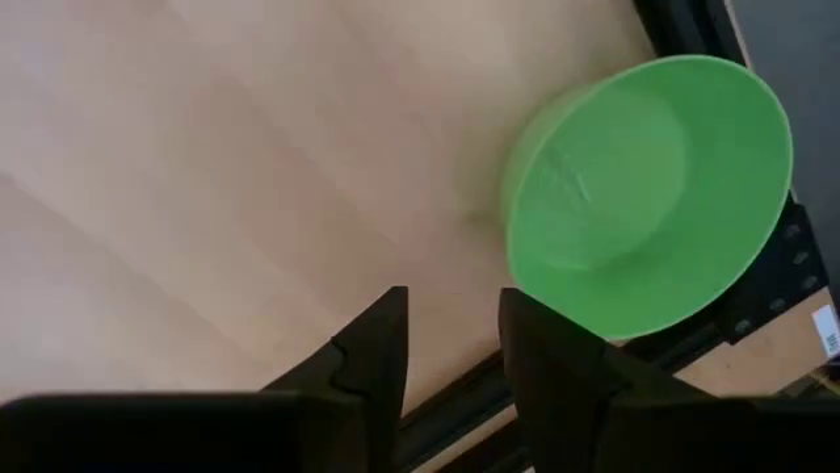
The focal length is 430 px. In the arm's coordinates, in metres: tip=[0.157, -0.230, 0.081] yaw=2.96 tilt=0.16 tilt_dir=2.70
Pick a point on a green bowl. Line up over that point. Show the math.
Green bowl: pixel (645, 197)
Spot straight below the gripper: (412, 198)
Error right in the picture ≈ 0.118 m
Error up in the picture ≈ -0.004 m
Picture right, in the arm's axes = (cos(yaw), sin(yaw)) = (cos(2.96), sin(2.96)) = (-0.984, 0.181)
Picture up, in the arm's axes = (-sin(yaw), cos(yaw)) = (-0.181, -0.984)
Move = error right × picture right + error up × picture up = 0.118 × (-0.984, 0.181) + (-0.004) × (-0.181, -0.984) = (-0.115, 0.025) m
New position = tip + move = (0.157, -0.230) + (-0.115, 0.025) = (0.042, -0.205) m
Length of the move = √((-0.115)² + 0.025²) = 0.118 m
Already lined up (within 0.02 m)? 0.118 ≥ 0.02, so no
